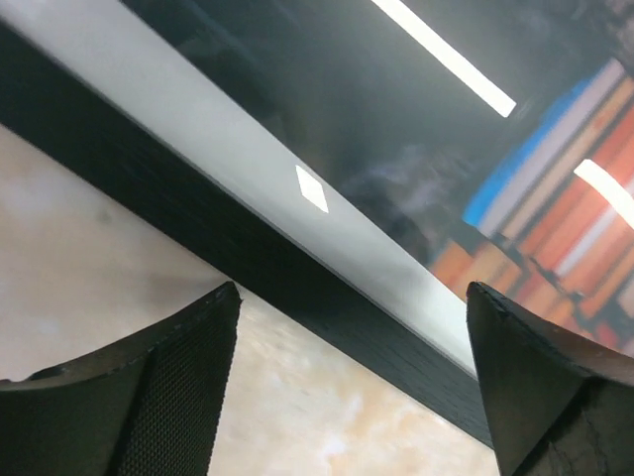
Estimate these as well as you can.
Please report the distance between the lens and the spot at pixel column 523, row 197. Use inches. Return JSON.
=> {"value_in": 6.5}
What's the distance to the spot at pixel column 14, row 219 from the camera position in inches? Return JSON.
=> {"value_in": 5.4}
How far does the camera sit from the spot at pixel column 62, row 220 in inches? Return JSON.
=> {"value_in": 5.5}
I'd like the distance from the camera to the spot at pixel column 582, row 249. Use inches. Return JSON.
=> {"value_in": 7.0}
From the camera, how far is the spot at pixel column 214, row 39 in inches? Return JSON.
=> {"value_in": 5.1}
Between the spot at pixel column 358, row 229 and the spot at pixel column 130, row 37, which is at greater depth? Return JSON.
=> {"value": "spot at pixel column 358, row 229"}
